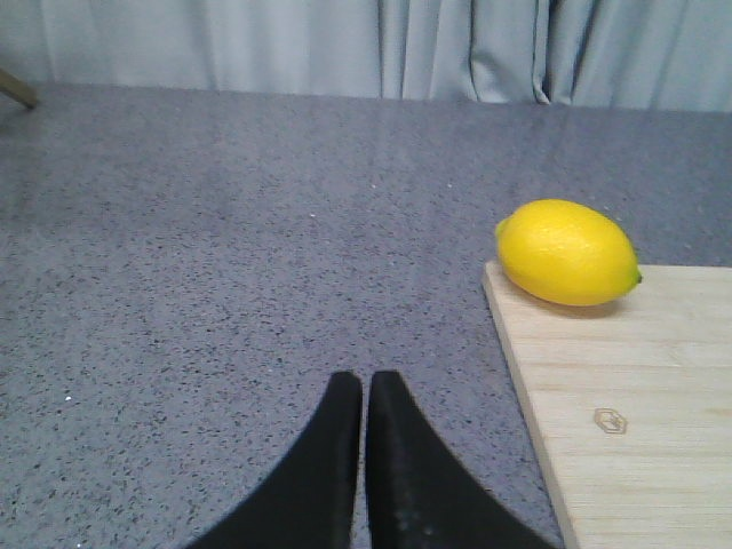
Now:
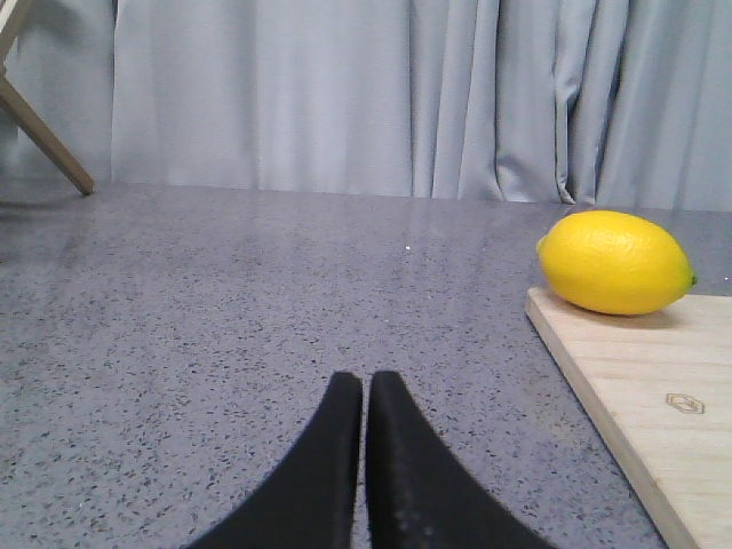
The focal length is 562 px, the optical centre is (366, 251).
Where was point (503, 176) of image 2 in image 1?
[478, 72]
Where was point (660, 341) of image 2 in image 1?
[599, 334]
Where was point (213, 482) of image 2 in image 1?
[192, 515]
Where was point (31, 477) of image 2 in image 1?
[33, 521]
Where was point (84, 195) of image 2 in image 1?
[27, 108]
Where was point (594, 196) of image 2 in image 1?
[570, 96]
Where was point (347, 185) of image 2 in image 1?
[312, 86]
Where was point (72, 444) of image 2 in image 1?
[63, 476]
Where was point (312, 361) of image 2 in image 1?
[278, 361]
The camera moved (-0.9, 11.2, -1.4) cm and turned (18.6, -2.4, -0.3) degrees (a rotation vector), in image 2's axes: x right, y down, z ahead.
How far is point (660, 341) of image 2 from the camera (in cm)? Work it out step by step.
Match in image 1: (599, 334)
Lens distortion: small
With the camera's turn undone = (599, 334) rotated by (-18.6, 2.4, 0.3) degrees = (654, 543)
Shift in y = 543 - 341 = 202 px
Pixels from centre = 543 - 251 = 292 px
Depth = (focal length * move down - pixels from centre * move ahead) / shift = (562 * 11.2 - 292 * (-1.4)) / 202 = (6294.4 - (-408.8)) / 202 = 6703.2 / 202 = 33.2 cm
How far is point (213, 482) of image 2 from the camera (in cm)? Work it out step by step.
Match in image 1: (192, 515)
Lens distortion: small
With the camera's turn undone = (192, 515) rotated by (-18.6, 2.4, 0.3) degrees = (176, 781)
Shift in y = 781 - 482 = 299 px
Pixels from centre = 781 - 251 = 530 px
Depth = (focal length * move down - pixels from centre * move ahead) / shift = (562 * 11.2 - 530 * (-1.4)) / 299 = (6294.4 - (-742)) / 299 = 7036.4 / 299 = 23.5 cm
